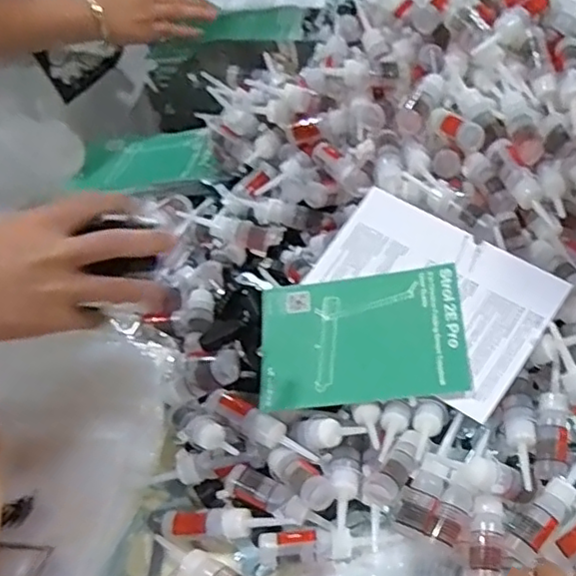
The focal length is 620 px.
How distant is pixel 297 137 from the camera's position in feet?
2.524

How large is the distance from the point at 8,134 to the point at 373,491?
77.0cm

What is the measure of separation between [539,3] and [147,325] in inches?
19.73

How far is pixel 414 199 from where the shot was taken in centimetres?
61.4

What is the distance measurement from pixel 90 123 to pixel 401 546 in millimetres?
806

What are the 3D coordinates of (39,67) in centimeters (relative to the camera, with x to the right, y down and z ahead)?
(-30.1, -26.2, 94.9)

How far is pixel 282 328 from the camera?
0.564 m

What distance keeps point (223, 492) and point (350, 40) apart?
55.2 cm

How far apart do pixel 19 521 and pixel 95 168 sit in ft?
1.645

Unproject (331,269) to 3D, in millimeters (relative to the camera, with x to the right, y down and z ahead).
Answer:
(44, -13, 582)

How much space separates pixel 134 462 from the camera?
55.5 cm

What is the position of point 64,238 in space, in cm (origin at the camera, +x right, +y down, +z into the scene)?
(-13.7, -2.5, 44.7)

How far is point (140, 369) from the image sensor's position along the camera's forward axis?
60.4 centimetres

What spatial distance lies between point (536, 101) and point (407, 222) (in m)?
0.190

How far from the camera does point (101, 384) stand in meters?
0.606

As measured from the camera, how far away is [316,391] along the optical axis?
51.2 cm

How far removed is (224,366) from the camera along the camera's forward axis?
574 millimetres

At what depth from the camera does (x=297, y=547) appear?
17.57 inches
